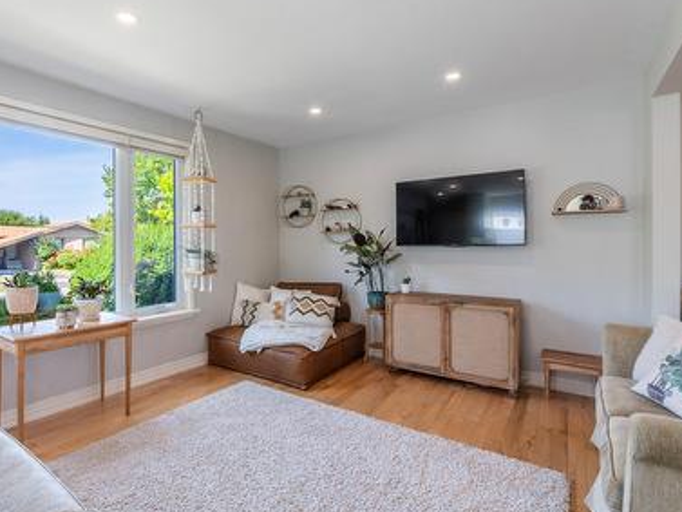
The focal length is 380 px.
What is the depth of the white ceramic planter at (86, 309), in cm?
259.6
